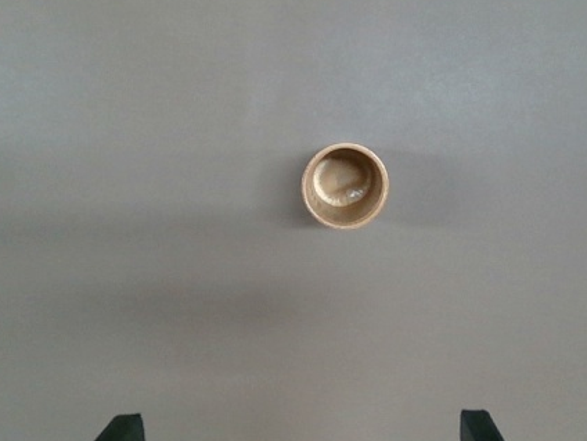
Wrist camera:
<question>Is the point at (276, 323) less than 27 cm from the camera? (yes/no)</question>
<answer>No</answer>
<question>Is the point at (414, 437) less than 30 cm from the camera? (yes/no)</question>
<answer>No</answer>
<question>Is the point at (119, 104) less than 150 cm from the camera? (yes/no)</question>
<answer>Yes</answer>
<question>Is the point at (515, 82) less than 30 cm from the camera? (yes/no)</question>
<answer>No</answer>
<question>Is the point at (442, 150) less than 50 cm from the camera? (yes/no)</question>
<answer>No</answer>
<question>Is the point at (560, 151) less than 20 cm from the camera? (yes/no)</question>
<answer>No</answer>
